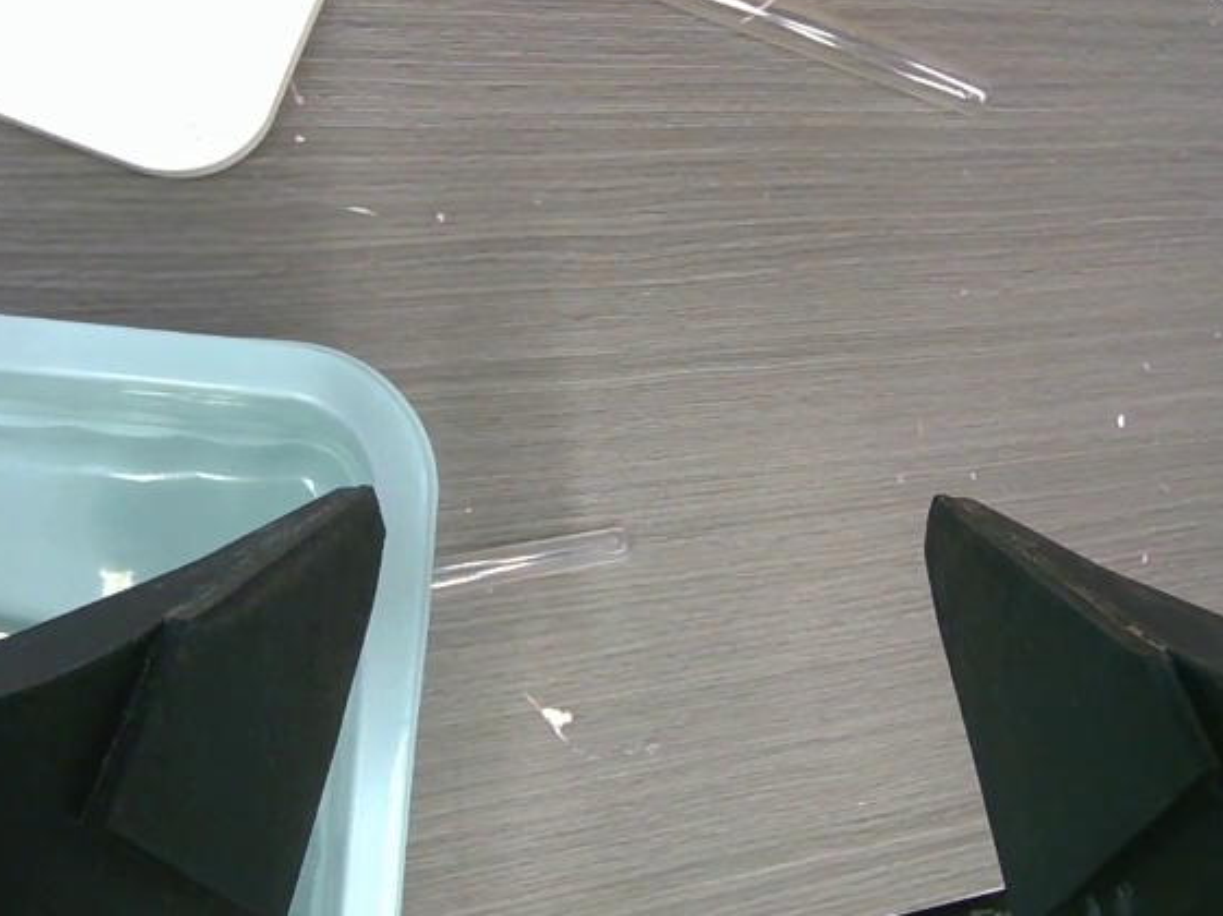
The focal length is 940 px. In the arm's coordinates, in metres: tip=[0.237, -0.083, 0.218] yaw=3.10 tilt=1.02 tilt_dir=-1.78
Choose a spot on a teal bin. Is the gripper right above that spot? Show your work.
Teal bin: pixel (3, 463)
Going straight down, the gripper lands at: (505, 511)
Offset right in the image ≈ -0.160 m
Offset up in the image ≈ 0.014 m
Image right, in the arm's axes = (cos(yaw), sin(yaw)) = (cos(3.10), sin(3.10)) = (-0.999, 0.042)
Image up, in the arm's axes = (-sin(yaw), cos(yaw)) = (-0.042, -0.999)
Move = offset right × image right + offset up × image up = -0.160 × (-0.999, 0.042) + 0.014 × (-0.042, -0.999) = (0.159, -0.021) m
Goal = tip + move = (0.237, -0.083) + (0.159, -0.021) = (0.396, -0.104) m
Length of the move = √(0.159² + (-0.021)²) = 0.160 m
Lined up (within 0.02 m)? 0.160 ≥ 0.02, so no
